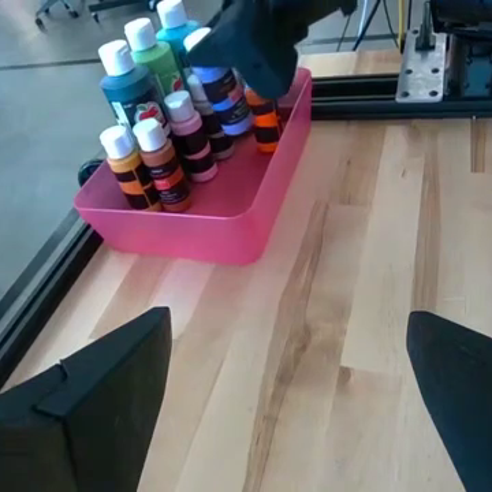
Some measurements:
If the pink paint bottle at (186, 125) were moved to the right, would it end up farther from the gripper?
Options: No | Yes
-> No
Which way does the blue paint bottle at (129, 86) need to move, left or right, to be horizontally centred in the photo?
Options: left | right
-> right
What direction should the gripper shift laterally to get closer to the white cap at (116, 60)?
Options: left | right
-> left
